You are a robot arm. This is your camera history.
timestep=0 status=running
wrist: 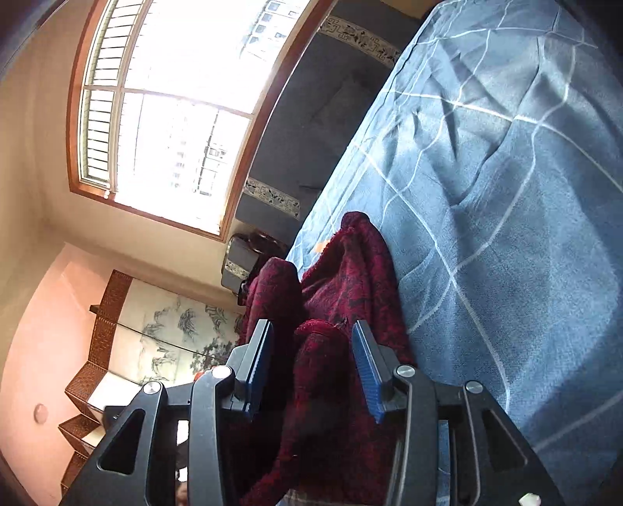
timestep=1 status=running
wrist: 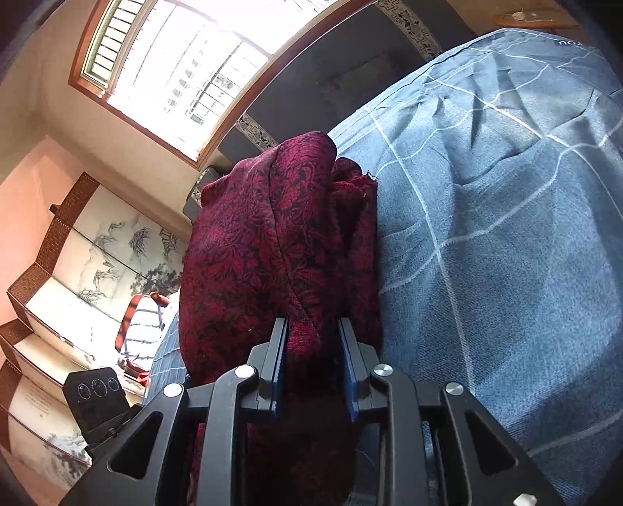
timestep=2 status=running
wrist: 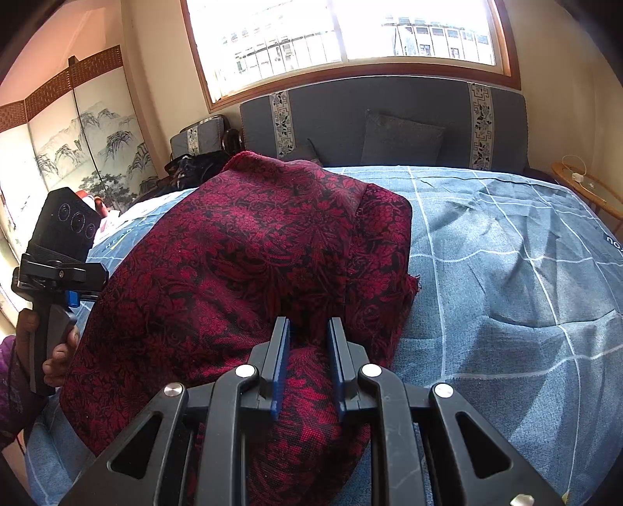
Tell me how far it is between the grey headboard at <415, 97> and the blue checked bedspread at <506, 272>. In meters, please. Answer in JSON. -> {"estimate_m": 1.04}
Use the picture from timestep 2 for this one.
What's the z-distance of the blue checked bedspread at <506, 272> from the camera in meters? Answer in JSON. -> {"estimate_m": 0.17}
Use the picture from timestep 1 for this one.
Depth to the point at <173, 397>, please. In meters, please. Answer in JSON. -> {"estimate_m": 0.06}
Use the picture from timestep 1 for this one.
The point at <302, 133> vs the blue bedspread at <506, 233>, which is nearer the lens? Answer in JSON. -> {"estimate": "blue bedspread at <506, 233>"}
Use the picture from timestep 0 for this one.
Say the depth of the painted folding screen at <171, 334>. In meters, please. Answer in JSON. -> {"estimate_m": 1.92}
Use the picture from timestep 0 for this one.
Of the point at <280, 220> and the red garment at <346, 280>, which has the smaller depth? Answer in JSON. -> {"estimate": "red garment at <346, 280>"}
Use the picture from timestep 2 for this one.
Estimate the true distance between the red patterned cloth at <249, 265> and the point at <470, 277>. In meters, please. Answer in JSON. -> {"estimate_m": 0.18}
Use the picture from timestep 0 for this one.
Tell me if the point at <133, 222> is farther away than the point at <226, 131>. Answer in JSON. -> {"estimate": true}
